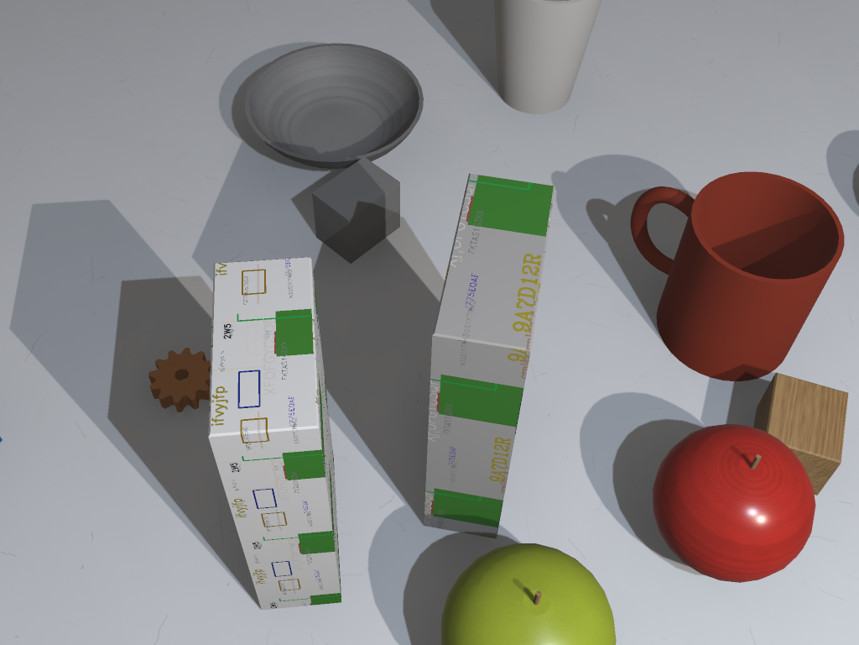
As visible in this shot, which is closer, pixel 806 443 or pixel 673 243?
pixel 806 443

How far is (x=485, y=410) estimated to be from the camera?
16.83 inches

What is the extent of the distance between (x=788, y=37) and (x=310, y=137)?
1.299 ft

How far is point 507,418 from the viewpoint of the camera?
0.430 m

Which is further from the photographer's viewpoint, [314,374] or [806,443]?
[806,443]

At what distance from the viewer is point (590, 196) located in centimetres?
68.2

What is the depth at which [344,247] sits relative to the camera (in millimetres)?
632

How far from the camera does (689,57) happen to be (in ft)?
2.542

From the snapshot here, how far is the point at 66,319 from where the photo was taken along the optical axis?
60.8 centimetres

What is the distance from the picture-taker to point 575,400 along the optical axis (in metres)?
0.581

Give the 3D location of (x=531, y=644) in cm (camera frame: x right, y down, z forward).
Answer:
(4.4, 13.8, 42.1)

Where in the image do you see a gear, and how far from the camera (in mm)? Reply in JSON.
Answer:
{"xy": [173, 375], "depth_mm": 572}

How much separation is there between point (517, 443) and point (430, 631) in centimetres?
11.9

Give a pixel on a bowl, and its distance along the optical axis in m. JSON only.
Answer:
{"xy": [334, 104], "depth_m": 0.726}

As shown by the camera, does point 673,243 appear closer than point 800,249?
No

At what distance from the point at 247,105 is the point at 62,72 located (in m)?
0.170

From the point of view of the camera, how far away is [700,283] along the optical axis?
547mm

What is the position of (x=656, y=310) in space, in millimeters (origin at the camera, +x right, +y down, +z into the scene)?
(143, -8, 623)

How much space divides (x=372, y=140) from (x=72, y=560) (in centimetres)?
34.9
